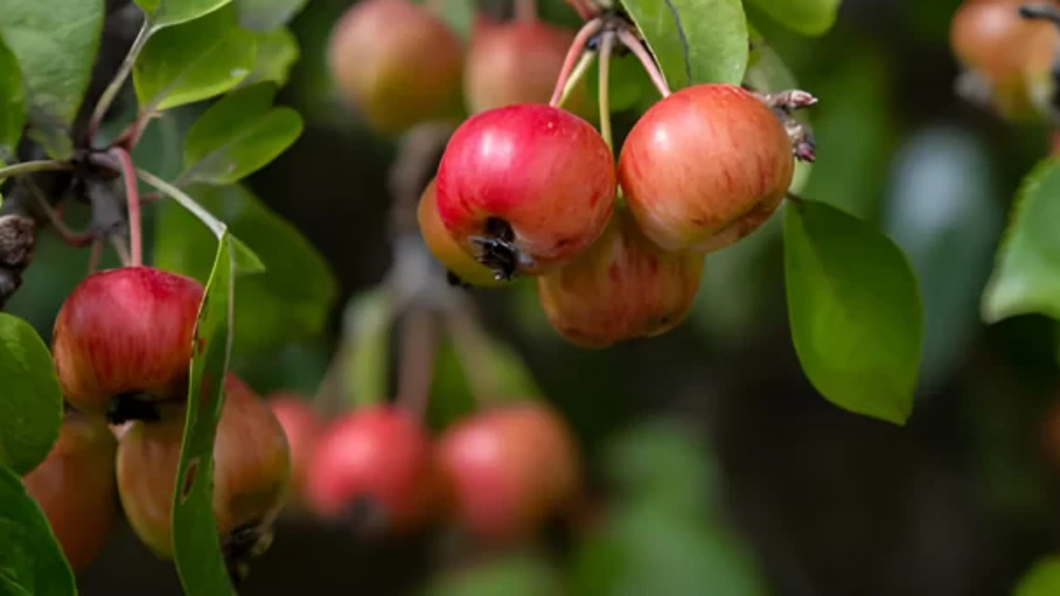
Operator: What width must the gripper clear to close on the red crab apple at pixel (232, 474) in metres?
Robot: The red crab apple at pixel (232, 474): about 0.028 meters.
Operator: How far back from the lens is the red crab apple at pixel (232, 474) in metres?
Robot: That's 0.308 meters.
